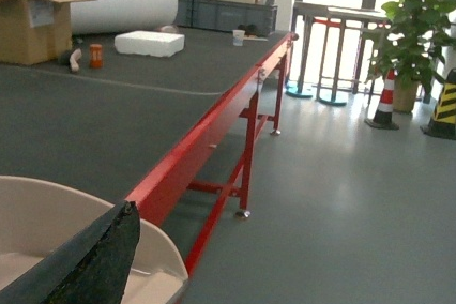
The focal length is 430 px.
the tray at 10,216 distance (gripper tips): 26.5 cm
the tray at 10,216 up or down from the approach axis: down
